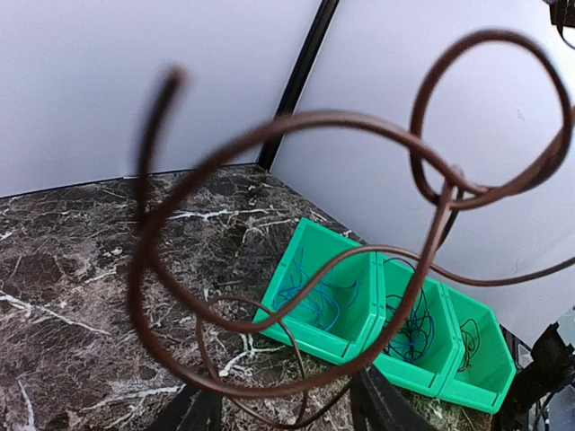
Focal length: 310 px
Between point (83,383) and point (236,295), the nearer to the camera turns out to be point (83,383).
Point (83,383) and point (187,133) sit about 50.4 cm from each other.
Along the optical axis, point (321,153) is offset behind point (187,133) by 15.4 cm.
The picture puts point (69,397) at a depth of 18.9 cm.
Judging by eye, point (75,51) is 33.6 cm from the camera.
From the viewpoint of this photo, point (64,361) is 21.2 cm away.
